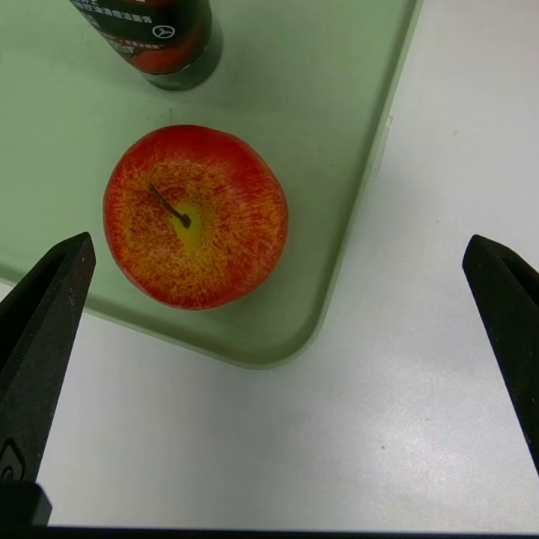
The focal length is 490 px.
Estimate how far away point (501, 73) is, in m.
0.229
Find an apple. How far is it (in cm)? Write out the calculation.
Pixel: (196, 206)
Edge pixels: (103, 217), (287, 217)
Size in the image = 287 - 103 = 184 px
Real size ≈ 7.4 cm
Depth = focal length × real size / size in the image = 490 × 7.4 / 184 = 19.7 cm
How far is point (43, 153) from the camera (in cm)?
27.4
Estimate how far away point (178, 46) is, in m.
0.209
